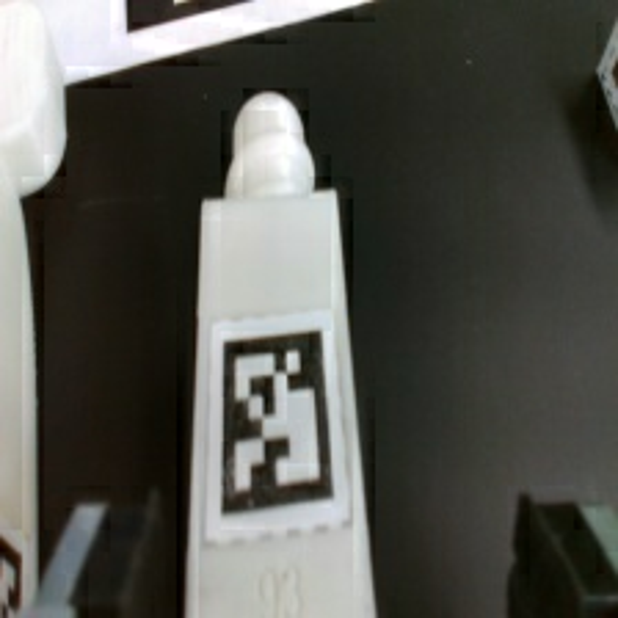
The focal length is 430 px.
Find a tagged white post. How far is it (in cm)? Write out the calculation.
Location: (277, 304)
Edges: (200, 355), (349, 355)
Span in pixels = 349 - 200 = 149 px
Physical span ≈ 2.9 cm
Distance = focal length * physical span / span in pixels = 430 * 2.9 / 149 = 8.4 cm
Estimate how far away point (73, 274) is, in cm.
12.6
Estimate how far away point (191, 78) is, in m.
0.155
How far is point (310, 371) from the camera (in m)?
0.082
